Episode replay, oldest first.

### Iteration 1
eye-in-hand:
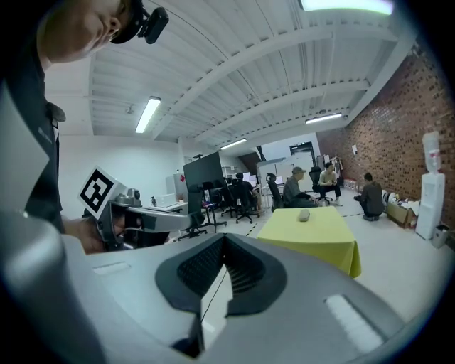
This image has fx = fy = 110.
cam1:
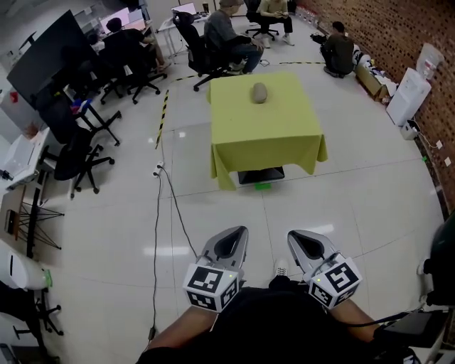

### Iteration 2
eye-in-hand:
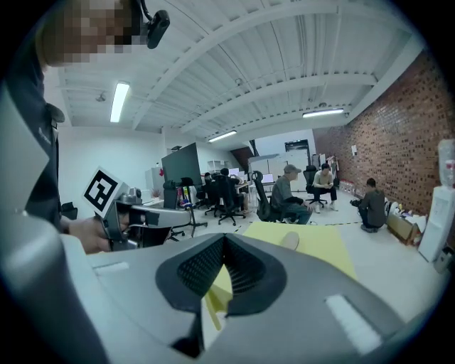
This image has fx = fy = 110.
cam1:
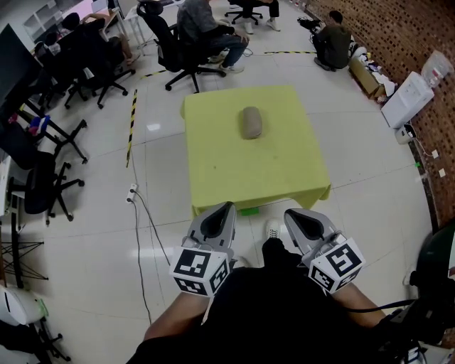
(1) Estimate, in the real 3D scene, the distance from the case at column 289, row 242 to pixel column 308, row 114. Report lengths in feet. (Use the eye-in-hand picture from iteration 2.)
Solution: 10.7 ft
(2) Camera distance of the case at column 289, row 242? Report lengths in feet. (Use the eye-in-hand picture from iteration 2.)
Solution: 1.4 ft
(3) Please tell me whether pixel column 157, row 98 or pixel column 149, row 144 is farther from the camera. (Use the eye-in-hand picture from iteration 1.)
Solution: pixel column 149, row 144
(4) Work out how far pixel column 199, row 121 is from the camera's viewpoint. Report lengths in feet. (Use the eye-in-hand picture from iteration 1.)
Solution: 9.3 ft
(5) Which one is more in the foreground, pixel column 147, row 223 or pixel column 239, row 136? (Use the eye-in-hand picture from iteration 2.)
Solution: pixel column 147, row 223
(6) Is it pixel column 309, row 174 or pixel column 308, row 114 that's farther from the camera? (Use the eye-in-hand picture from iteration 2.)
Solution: pixel column 309, row 174
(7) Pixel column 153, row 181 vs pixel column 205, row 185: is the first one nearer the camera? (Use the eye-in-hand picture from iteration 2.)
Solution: yep
